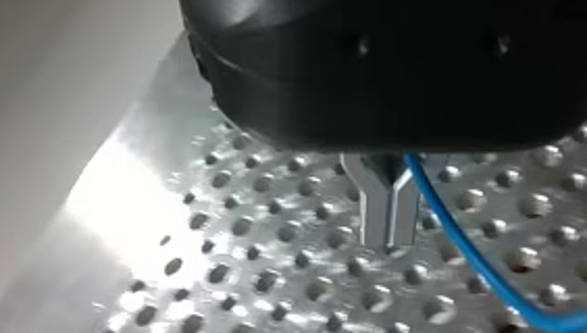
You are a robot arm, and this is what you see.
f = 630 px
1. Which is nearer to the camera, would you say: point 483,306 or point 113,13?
point 483,306
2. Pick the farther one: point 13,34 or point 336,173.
point 13,34
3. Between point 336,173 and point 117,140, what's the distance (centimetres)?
11.4
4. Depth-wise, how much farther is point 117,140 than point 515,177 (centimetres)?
9.3
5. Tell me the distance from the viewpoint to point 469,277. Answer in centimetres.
18.5
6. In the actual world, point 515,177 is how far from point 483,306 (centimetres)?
4.7
